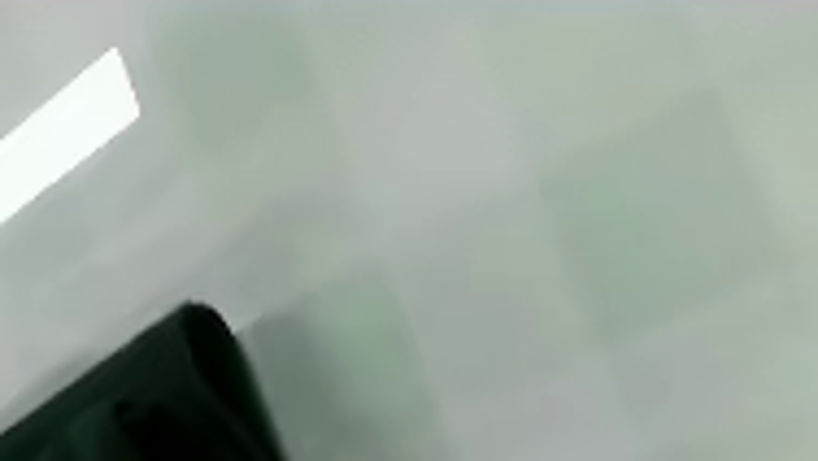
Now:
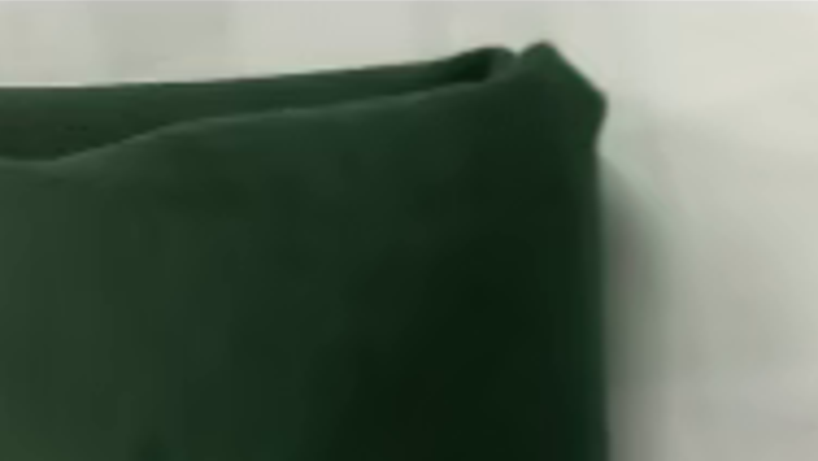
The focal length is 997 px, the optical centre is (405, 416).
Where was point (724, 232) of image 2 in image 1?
out of view
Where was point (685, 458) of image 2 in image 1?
out of view
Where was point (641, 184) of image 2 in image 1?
out of view
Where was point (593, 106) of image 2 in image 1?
out of view
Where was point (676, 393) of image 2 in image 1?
out of view
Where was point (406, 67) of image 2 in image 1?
out of view
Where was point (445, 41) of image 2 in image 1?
out of view
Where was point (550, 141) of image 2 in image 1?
out of view
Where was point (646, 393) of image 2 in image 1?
out of view
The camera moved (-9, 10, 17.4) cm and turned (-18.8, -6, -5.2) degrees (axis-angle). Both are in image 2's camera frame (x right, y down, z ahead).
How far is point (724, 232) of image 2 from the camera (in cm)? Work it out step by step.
Same point in image 1: out of view, so can't triangulate
Estimated depth ≈ 14.9 cm
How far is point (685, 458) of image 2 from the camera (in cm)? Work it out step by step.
Same point in image 1: out of view, so can't triangulate
Estimated depth ≈ 16.2 cm
